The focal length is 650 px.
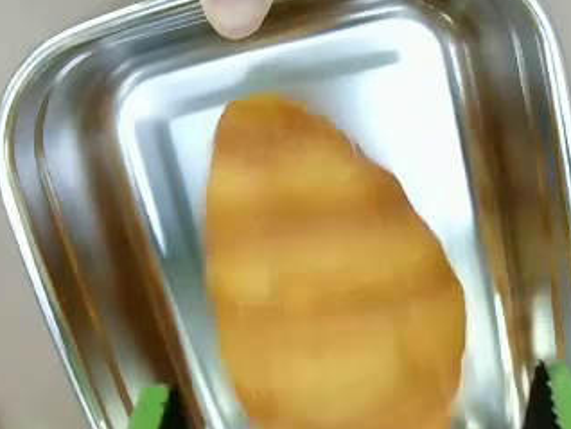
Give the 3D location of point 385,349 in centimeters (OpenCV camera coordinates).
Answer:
(2.4, 3.3, 15.5)

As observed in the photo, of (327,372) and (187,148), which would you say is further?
(187,148)

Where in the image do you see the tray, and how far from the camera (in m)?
(523, 54), 0.138 m

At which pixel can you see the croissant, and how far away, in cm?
(334,323), 15.3 cm

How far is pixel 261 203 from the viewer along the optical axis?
15.1 centimetres

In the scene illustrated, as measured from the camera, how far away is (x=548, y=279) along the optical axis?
0.160m

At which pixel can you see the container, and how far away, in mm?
[530, 92], 140 mm

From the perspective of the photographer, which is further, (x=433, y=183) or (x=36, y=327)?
(x=36, y=327)

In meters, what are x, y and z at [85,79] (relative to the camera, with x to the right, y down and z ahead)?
(-0.051, -0.035, 0.160)

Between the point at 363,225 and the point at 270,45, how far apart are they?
0.201 feet

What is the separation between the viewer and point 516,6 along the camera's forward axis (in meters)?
0.126

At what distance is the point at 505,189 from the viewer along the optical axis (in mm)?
182

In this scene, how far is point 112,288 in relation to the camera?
17.5cm

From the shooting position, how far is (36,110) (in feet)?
0.471

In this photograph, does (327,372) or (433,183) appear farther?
(433,183)

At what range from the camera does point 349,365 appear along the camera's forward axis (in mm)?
156

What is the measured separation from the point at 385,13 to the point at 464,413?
0.134m

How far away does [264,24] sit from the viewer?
17.5 centimetres

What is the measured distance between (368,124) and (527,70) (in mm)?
56

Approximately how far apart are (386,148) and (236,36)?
2.92 inches
